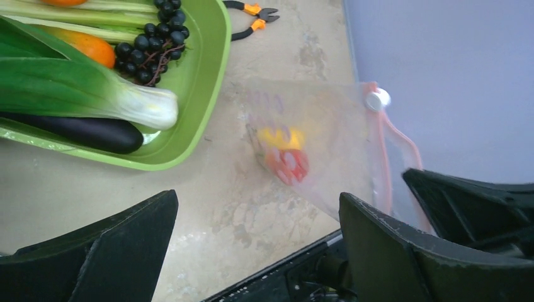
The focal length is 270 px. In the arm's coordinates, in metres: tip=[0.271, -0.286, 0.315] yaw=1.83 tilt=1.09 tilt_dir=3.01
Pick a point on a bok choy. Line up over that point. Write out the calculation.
Bok choy: pixel (56, 84)
Going straight down, the gripper lands at: (141, 189)
Error right in the picture ≈ -0.101 m
Error up in the picture ≈ 0.096 m
Picture right, in the arm's axes = (cos(yaw), sin(yaw)) = (cos(1.83), sin(1.83)) = (-0.256, 0.967)
Picture up, in the arm's axes = (-sin(yaw), cos(yaw)) = (-0.967, -0.256)
Move = error right * picture right + error up * picture up = -0.101 * (-0.256, 0.967) + 0.096 * (-0.967, -0.256) = (-0.067, -0.122) m
Target = tip + move = (0.271, -0.286) + (-0.067, -0.122) = (0.204, -0.408) m
Length of the move = sqrt((-0.067)^2 + (-0.122)^2) = 0.139 m
Lined up before the move (within 0.02 m)? 0.139 >= 0.02, so no
